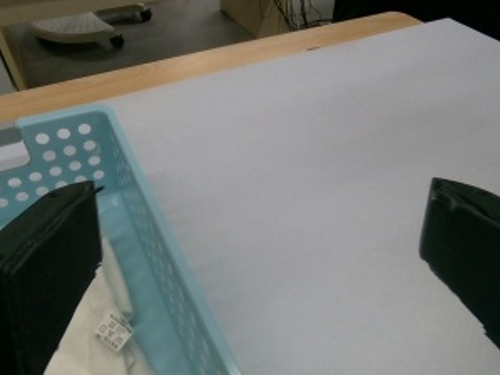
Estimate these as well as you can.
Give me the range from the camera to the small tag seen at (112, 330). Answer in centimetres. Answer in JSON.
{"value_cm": 20.6}
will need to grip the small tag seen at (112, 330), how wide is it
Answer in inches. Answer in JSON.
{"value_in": 0.7}
